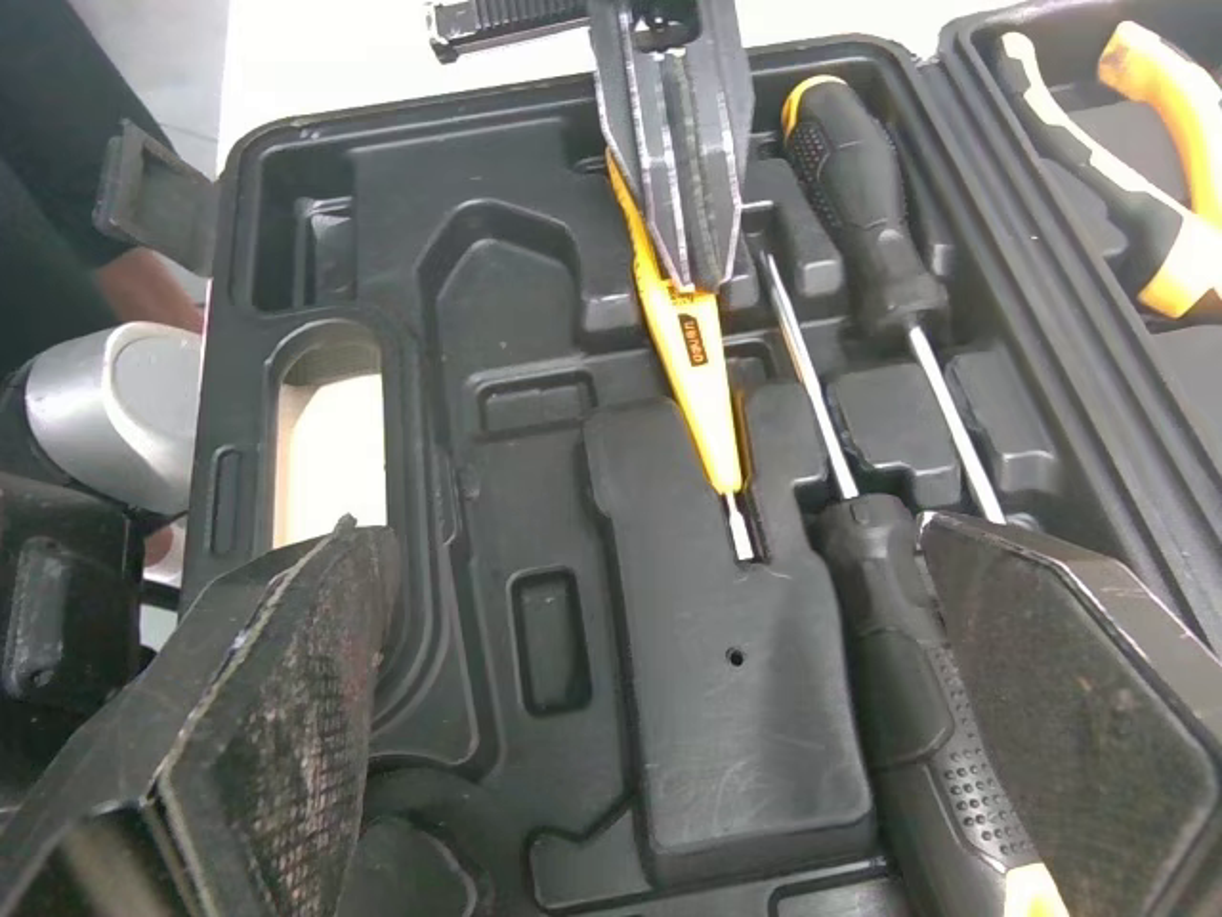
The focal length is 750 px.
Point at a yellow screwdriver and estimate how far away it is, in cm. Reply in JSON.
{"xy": [697, 373], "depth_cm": 16.7}
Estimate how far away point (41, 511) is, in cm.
26.6
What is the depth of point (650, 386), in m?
0.179
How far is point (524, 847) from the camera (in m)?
0.135
